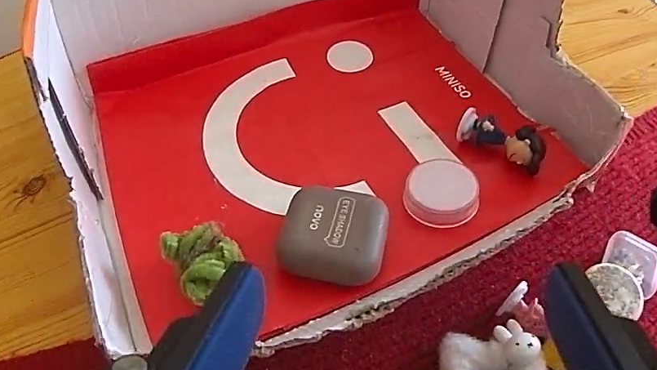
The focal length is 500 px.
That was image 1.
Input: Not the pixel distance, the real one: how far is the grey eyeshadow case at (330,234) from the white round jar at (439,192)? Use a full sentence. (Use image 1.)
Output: In the real scene, the grey eyeshadow case at (330,234) and the white round jar at (439,192) are separated by 0.066 meters, point to point.
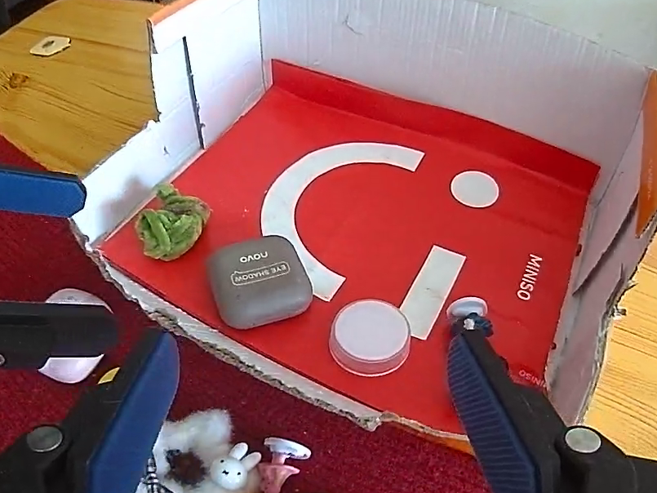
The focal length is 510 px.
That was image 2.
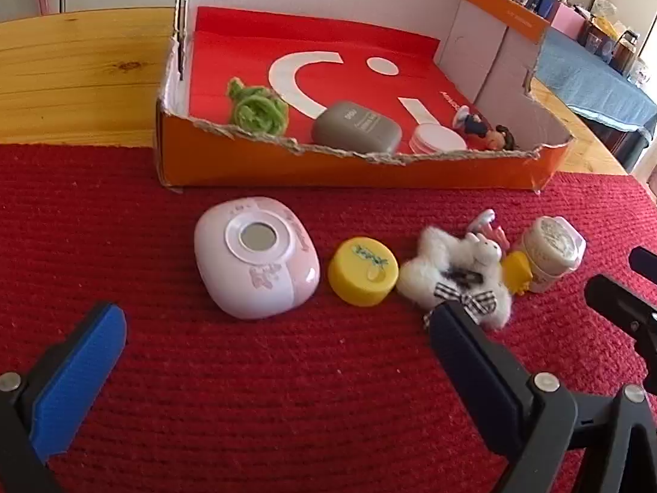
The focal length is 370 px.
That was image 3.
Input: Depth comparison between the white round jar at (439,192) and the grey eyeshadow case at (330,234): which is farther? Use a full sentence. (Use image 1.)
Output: Comparing how far the white round jar at (439,192) and the grey eyeshadow case at (330,234) are from the camera, the farther is the white round jar.
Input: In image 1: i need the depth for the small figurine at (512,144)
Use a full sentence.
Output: Seen from the camera, the small figurine at (512,144) lies at a depth of 0.283 meters.
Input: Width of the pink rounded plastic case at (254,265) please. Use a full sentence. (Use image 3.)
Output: Width-wise, the pink rounded plastic case at (254,265) comes in at 0.045 meters.
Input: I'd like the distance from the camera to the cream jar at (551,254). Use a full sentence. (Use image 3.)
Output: The estimated depth of the cream jar at (551,254) from the camera is 0.155 meters.
